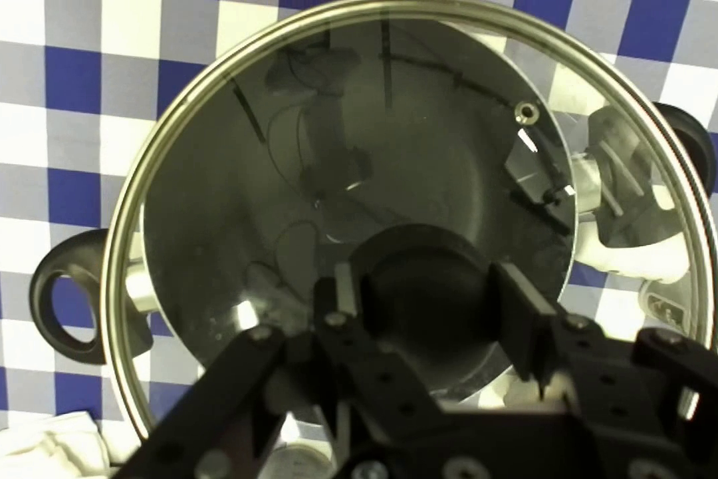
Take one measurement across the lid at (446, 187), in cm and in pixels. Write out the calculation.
Physical span ≈ 23.8 cm
Opposite edges: (108, 239), (683, 152)
Span in the image = √((683 - 108)² + (239 - 152)²) = 582 px
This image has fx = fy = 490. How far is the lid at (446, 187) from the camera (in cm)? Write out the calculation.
Depth = focal length · physical span / span in the image = 490 · 23.8 / 582 = 20.0 cm
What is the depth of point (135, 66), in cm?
35.0
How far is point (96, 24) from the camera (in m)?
0.343
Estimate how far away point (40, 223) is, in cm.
38.3
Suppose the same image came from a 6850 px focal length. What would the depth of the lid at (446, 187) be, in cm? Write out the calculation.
Depth = focal length · physical span / span in the image = 6850 · 23.8 / 582 = 280.1 cm
